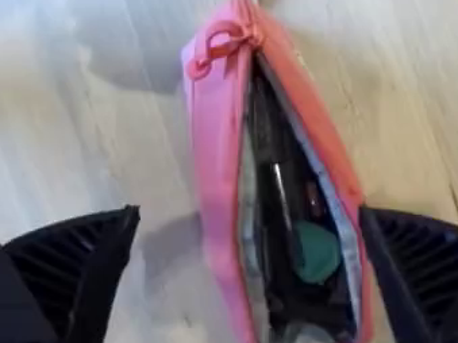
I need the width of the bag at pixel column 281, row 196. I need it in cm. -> 8.8 centimeters
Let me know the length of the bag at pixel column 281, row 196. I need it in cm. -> 20.2 centimeters
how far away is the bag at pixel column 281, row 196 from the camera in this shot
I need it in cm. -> 32.1 centimeters
